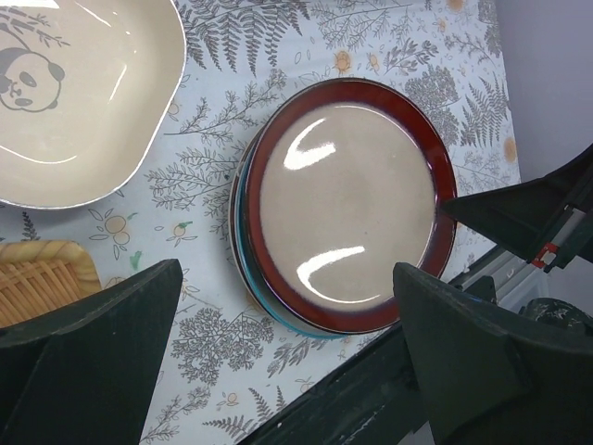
Give a pixel on a cream rounded-square dish, and its distance along the optical axis in inches. Not visible? Then just say "N/A". -> x=75, y=103, 8.2 in
Measure how far the point at x=354, y=84 and the point at x=580, y=156 are from each other. -> 6.9 in
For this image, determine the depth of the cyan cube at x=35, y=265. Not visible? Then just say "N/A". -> N/A
The point at x=324, y=372: more than 10 in from the lens or not? Write 1 for yes and 0 for no. -> 1
